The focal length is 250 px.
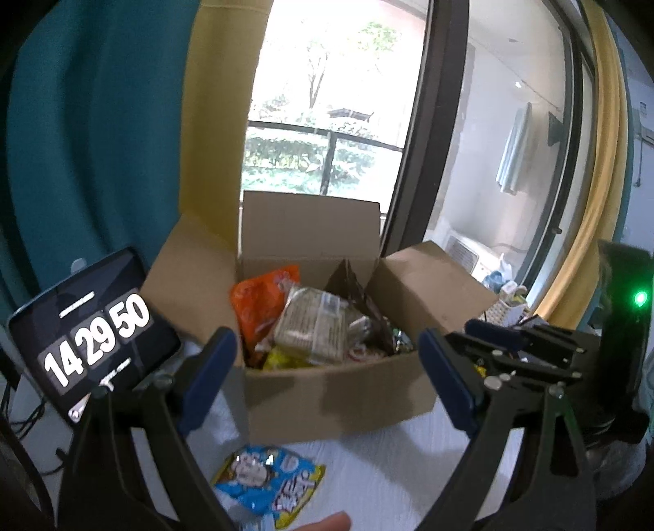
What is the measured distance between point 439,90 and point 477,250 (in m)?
1.97

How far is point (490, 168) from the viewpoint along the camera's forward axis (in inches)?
71.69

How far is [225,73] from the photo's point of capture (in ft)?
0.68

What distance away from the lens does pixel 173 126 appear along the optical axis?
8.25 inches

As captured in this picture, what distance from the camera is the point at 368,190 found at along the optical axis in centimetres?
207.0

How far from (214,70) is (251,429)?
39.6 cm

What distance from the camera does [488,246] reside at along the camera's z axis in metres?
2.00

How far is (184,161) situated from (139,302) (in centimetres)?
20.6

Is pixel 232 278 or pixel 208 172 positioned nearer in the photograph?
pixel 208 172

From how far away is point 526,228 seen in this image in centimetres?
158.8

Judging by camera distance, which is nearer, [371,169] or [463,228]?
[371,169]

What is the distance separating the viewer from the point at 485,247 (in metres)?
1.95

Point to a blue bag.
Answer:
[269,481]

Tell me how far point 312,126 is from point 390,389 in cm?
184.9

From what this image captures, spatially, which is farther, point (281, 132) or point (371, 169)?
point (371, 169)

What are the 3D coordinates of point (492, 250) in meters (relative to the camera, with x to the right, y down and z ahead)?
(1.561, -0.131, 1.953)

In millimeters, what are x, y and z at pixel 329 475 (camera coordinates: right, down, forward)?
(7, 262, 228)

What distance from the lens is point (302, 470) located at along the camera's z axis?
214 mm
